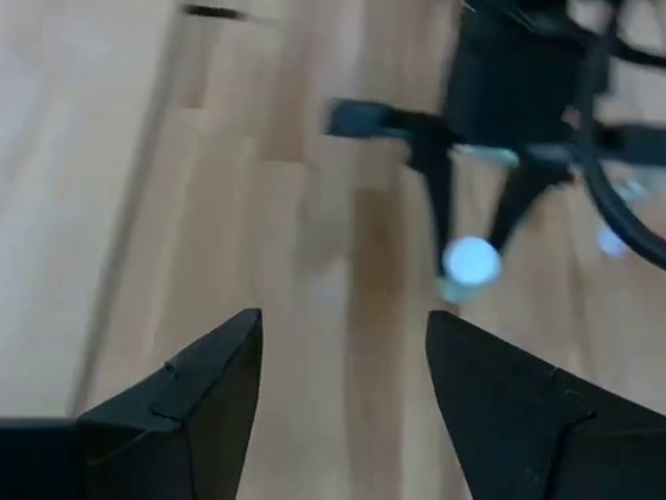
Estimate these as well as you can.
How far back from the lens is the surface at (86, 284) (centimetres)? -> Approximately 17.7 centimetres.
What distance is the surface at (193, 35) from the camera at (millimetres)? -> Approximately 418 millimetres.
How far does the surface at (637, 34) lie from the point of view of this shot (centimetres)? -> Approximately 47.7 centimetres.
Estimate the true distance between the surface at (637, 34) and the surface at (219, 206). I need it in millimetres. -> Approximately 463 millimetres.
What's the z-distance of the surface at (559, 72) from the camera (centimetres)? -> Approximately 23.7 centimetres.
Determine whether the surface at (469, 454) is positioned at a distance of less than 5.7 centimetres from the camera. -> No.
